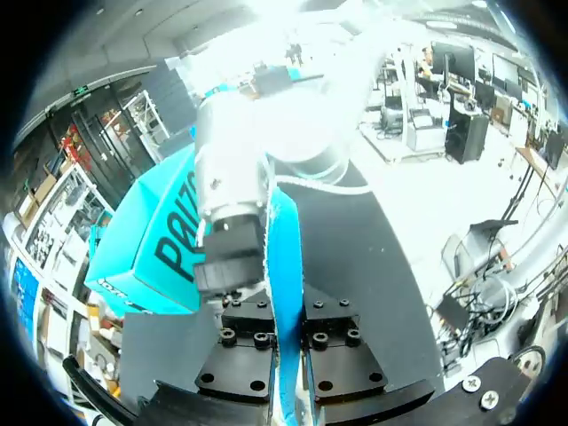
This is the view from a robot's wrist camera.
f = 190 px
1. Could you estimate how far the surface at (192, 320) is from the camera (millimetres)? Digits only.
278
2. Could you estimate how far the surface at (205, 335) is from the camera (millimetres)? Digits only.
255
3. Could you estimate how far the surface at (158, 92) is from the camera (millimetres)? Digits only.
1005
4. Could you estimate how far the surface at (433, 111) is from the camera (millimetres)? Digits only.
1440
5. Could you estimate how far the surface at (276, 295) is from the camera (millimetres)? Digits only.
79
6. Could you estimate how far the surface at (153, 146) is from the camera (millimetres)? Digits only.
3039
